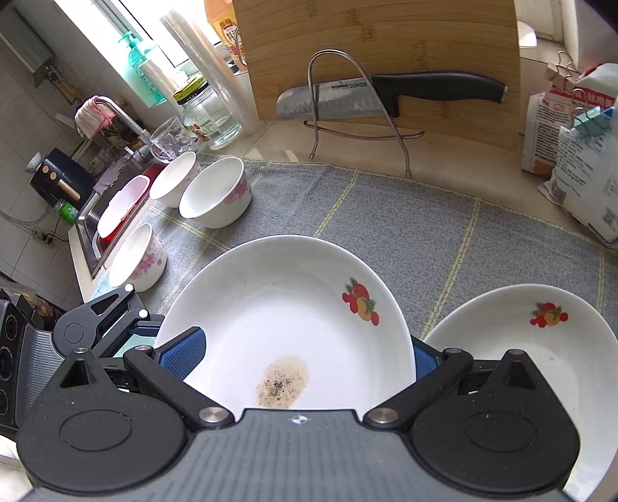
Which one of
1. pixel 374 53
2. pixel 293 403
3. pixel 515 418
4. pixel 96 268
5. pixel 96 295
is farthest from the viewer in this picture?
pixel 96 268

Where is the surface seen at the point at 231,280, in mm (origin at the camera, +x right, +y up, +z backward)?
(-41, -10, -175)

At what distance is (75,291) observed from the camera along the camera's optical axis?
166.4 cm

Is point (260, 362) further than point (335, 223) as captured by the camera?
No

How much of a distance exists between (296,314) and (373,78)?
228mm

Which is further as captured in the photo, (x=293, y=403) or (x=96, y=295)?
(x=96, y=295)

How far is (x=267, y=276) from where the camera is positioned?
0.170m

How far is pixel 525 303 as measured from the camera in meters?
0.151

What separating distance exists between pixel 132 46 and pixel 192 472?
1.000 m

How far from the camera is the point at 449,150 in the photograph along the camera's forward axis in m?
0.283

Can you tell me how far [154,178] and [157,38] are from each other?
46.9 centimetres

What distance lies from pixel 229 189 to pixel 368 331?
1.107ft

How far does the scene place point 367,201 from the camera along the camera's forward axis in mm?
298

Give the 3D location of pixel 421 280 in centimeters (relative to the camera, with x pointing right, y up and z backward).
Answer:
(10.4, -1.3, -22.8)

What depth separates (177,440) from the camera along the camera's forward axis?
0.046 metres

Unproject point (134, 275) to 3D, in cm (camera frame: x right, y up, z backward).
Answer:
(-22.2, -1.5, -34.4)

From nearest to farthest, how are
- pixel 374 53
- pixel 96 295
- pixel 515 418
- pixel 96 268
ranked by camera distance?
1. pixel 515 418
2. pixel 374 53
3. pixel 96 295
4. pixel 96 268

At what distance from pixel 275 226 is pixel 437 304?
0.204 metres

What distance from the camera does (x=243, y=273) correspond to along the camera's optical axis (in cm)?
17.3

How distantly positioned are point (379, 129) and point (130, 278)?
1.287ft

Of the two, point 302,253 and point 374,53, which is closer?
point 302,253

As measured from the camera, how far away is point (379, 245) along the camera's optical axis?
26.5 cm

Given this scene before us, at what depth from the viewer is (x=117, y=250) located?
537 millimetres
